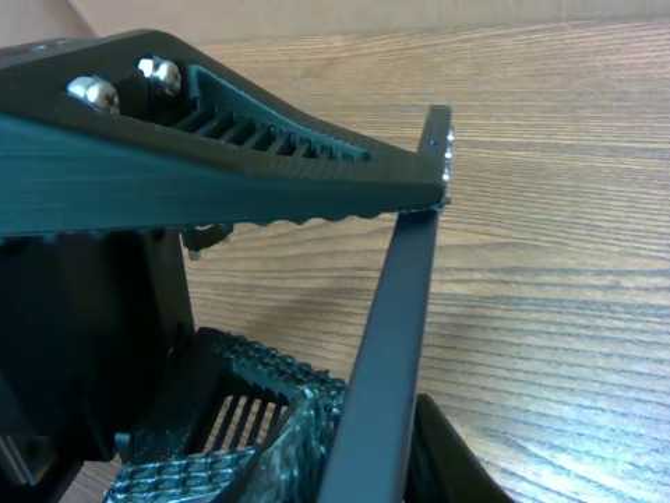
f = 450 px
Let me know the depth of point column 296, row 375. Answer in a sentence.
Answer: It's 0.146 metres away.
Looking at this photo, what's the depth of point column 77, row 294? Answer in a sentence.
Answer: The depth is 0.102 metres.
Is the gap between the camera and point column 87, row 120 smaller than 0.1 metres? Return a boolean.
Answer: True
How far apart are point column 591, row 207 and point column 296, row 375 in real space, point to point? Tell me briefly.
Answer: Best guess: 0.232 metres.
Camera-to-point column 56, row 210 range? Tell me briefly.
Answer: Close to 0.067 metres.
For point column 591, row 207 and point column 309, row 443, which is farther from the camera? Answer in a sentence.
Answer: Point column 591, row 207 is further.
